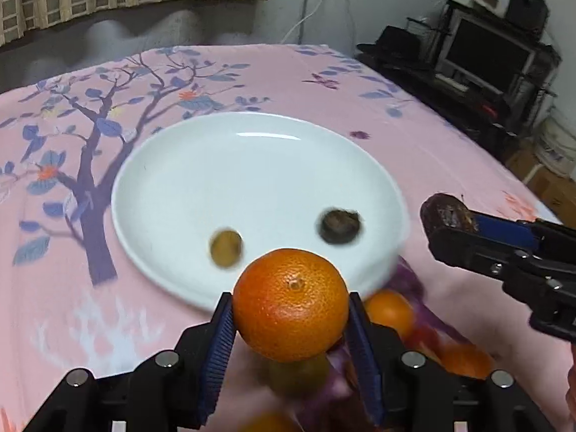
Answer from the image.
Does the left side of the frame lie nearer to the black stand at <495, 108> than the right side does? no
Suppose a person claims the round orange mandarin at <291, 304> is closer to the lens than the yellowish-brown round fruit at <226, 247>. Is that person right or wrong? right
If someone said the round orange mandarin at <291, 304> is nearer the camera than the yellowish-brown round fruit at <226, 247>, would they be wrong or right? right
